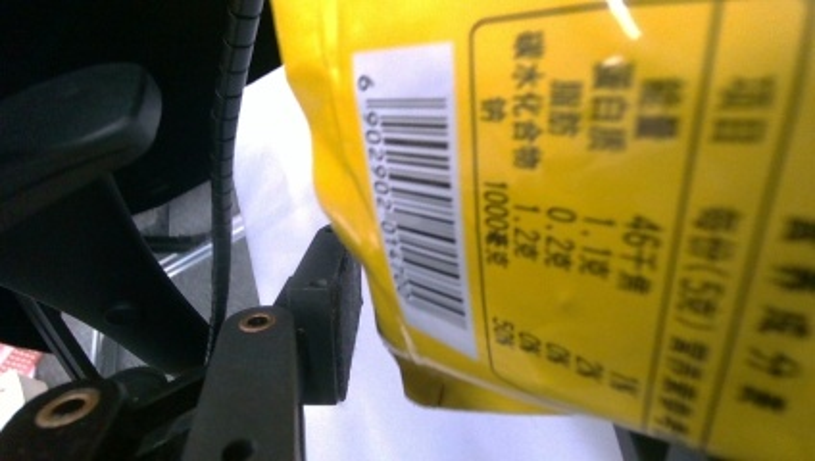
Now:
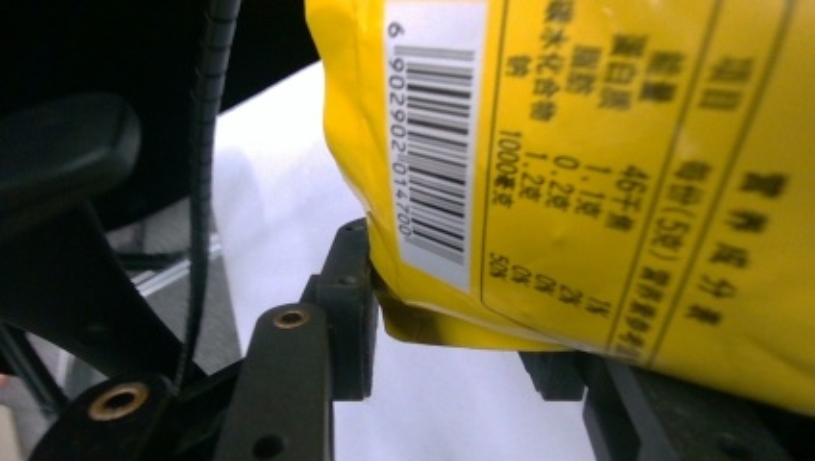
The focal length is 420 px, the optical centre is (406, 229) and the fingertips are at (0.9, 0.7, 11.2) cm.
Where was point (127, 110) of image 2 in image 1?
[148, 79]
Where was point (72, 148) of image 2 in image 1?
[91, 119]
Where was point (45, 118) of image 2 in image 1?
[65, 89]
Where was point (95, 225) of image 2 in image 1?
[120, 205]
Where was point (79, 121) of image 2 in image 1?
[99, 92]
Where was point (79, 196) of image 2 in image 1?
[99, 170]
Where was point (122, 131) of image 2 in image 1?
[142, 101]
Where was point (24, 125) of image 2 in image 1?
[44, 97]
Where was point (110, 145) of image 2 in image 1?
[130, 115]
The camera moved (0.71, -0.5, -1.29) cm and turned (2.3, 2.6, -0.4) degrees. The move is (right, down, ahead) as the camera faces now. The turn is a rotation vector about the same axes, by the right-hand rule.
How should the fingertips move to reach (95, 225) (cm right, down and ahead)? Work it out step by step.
In image 1: (120, 205)
Lens distortion: small
Without the rotation = (120, 205) rotated by (-2.3, -2.6, 0.4) degrees = (92, 219)
Shift in y = 219 − 225 = -6 px, too small to triangulate
Estimated depth ≈ 26.1 cm
Right of the camera ≈ -19.6 cm
Down from the camera ≈ -0.3 cm
Offset = (right, down, depth) − fingertips = (-19.6, -0.3, 26.1) − (0.9, 0.7, 11.2) = (-20.5, -1.0, 14.9) cm
Would closing now pinch that exact spot? no
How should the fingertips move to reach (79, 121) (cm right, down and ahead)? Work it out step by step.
In image 1: (99, 92)
Lens distortion: small
Without the rotation = (99, 92) rotated by (-2.3, -2.6, 0.4) degrees = (74, 104)
Shift in y = 104 − 121 = -17 px
Pixels from centre = 104 − 229 = -125 px
Depth = (focal length × move down − pixels from centre × move ahead) ÷ shift = (420 × (-0.5) − (-125) × (-1.29)) ÷ (-17) = (-210 − 161.25) ÷ (-17) = -371.25 ÷ (-17) = 21.8 cm
Right of the camera ≈ -17.2 cm
Down from the camera ≈ -5.7 cm
Offset = (right, down, depth) − fingertips = (-17.2, -5.7, 21.8) − (0.9, 0.7, 11.2) = (-18.1, -6.4, 10.6) cm
Would closing now pinch that exact spot? no
